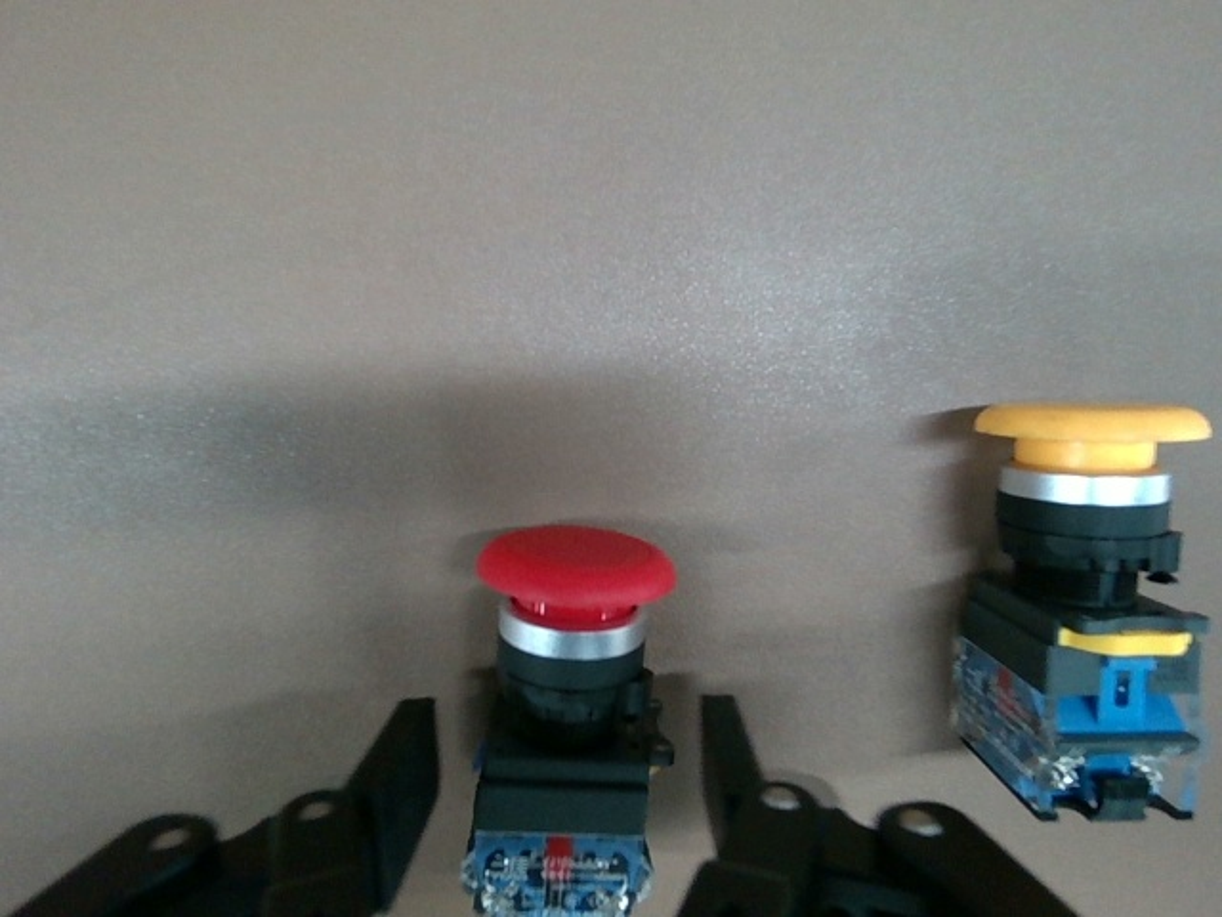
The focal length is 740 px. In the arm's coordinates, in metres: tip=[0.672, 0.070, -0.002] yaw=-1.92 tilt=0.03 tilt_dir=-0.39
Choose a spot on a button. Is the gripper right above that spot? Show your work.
Button: at (569, 717)
Going straight down, the gripper lands at: (566, 730)
Gap right in the image ≈ 0.003 m
Gap up in the image ≈ 0.013 m
Image right, in the arm's axes = (cos(yaw), sin(yaw)) = (cos(-1.92), sin(-1.92)) = (-0.342, -0.940)
Image up, in the arm's axes = (-sin(yaw), cos(yaw)) = (0.940, -0.342)
Move = gap right × image right + gap up × image up = 0.003 × (-0.342, -0.940) + 0.013 × (0.940, -0.342) = (0.011, -0.007) m
Target = tip + move = (0.672, 0.070) + (0.011, -0.007) = (0.683, 0.063) m
Distance to move = √(0.011² + (-0.007)²) = 0.013 m
Lined up (within 0.02 m)? 0.013 < 0.02, so yes
